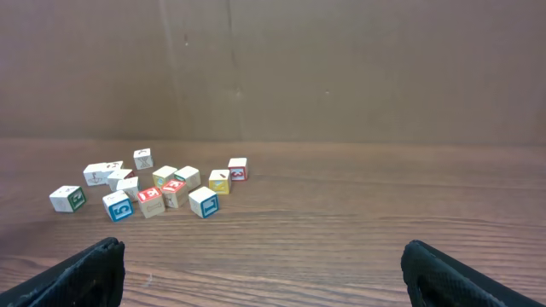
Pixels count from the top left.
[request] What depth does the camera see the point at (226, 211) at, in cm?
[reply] Roughly 41.2 cm
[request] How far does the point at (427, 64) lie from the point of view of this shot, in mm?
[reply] Roughly 520 mm
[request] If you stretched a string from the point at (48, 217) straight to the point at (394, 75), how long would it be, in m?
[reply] Roughly 0.647 m
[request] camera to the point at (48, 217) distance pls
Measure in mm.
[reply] Roughly 423 mm
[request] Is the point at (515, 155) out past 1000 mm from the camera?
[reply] No
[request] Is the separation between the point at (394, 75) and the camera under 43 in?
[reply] Yes
